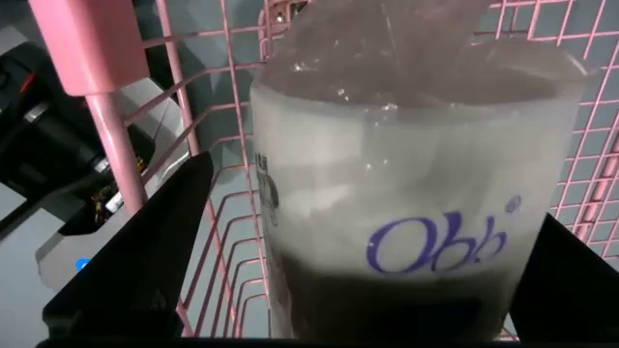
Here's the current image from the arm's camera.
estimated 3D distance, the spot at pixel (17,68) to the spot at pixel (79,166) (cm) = 20.1
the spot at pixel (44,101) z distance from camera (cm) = 60.0
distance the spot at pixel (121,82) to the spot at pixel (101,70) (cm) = 0.8
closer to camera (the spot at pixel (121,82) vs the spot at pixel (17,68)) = spot at pixel (121,82)
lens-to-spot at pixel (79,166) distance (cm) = 65.8
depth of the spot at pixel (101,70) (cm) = 9.7
